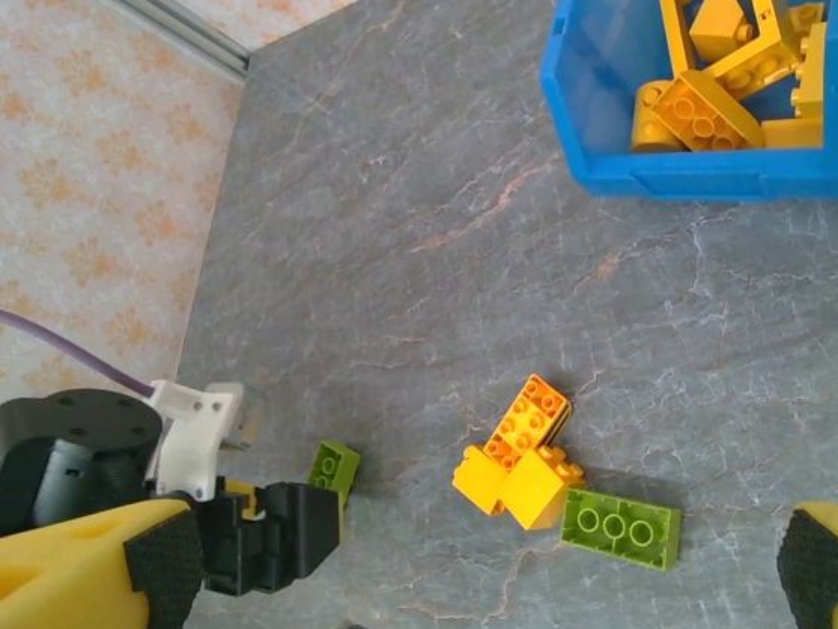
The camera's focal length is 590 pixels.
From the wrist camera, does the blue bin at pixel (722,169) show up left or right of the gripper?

right

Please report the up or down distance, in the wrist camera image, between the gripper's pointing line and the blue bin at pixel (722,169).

2 mm up

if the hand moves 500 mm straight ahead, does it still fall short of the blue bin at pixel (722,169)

no

